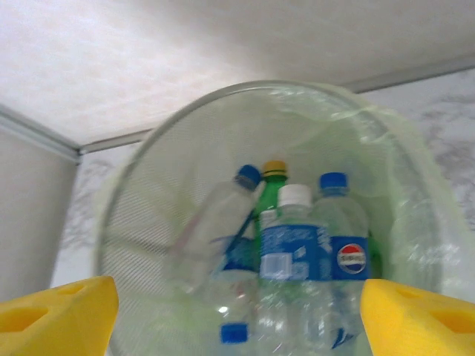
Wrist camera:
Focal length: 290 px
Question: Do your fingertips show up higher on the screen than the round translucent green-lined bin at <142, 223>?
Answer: no

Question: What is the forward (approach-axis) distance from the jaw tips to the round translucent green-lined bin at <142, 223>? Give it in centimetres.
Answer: approximately 18.2 centimetres

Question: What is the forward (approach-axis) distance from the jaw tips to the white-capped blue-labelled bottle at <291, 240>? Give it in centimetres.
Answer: approximately 13.3 centimetres

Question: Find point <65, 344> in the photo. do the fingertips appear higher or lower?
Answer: higher

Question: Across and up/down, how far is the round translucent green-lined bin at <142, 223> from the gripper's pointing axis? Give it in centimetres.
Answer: left by 10.0 centimetres, down by 9.3 centimetres

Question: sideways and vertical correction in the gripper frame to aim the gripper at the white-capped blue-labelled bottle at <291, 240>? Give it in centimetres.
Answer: right by 4.3 centimetres, down by 7.7 centimetres

